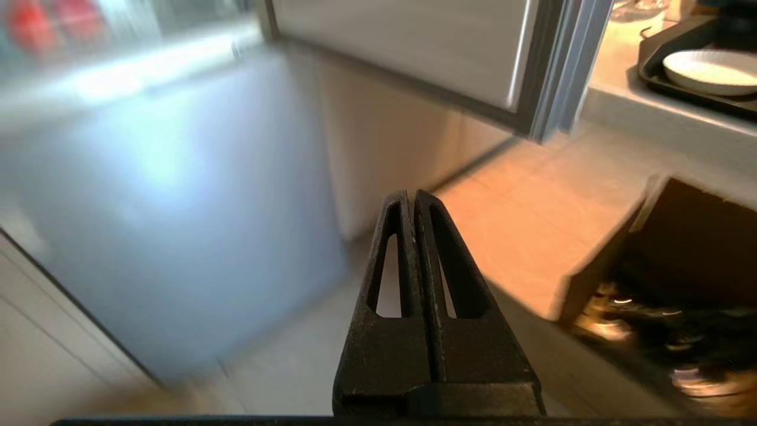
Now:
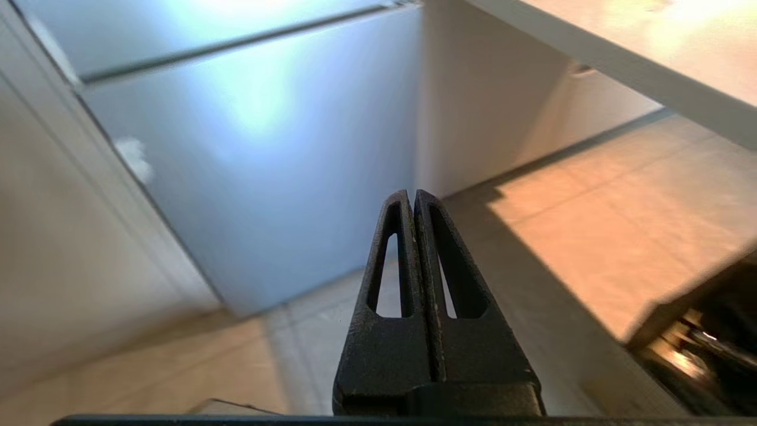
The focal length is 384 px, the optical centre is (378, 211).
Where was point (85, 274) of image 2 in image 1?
out of view
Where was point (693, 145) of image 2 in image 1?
[574, 143]
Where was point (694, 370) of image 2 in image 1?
[614, 335]
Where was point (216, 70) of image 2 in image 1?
[109, 125]
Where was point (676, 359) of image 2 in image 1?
[598, 329]
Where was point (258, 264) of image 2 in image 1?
[187, 324]
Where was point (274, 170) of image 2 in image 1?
[189, 220]
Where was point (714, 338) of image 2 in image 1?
[624, 301]
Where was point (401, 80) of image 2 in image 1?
[305, 115]
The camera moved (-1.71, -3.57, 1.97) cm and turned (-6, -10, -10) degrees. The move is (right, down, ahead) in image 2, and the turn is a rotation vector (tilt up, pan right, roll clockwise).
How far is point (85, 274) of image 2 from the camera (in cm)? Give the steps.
In image 1: out of view, so can't triangulate
Depth ≈ 90.1 cm
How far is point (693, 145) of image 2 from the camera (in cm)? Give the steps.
In image 1: (574, 143)
Lens distortion: small
Without the rotation = (574, 143) rotated by (6, 10, 10) degrees = (688, 137)
Disparity in y = 137 − 145 = -8 px, too small to triangulate
Depth ≈ 155.0 cm
